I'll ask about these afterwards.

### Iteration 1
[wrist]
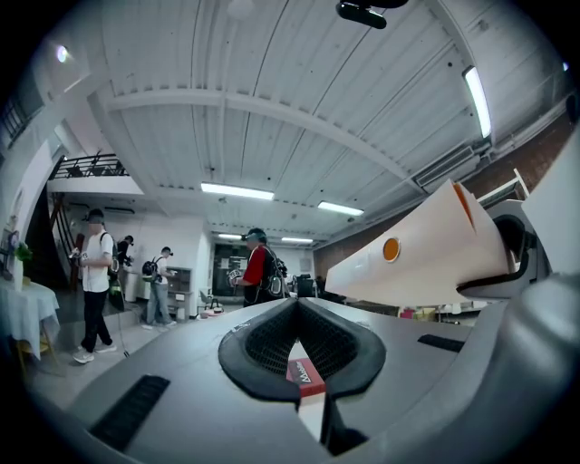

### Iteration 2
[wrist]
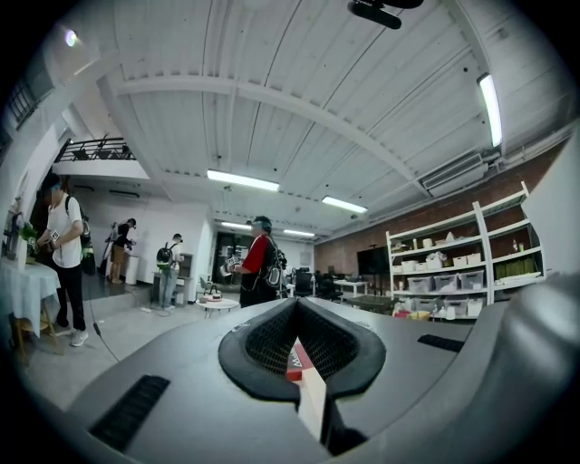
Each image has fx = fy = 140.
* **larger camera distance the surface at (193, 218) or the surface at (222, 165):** the surface at (193, 218)
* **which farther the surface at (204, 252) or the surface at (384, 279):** the surface at (204, 252)
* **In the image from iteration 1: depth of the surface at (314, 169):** 227 centimeters
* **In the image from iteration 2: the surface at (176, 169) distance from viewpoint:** 221 centimeters
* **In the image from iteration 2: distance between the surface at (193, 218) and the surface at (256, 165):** 253 centimeters
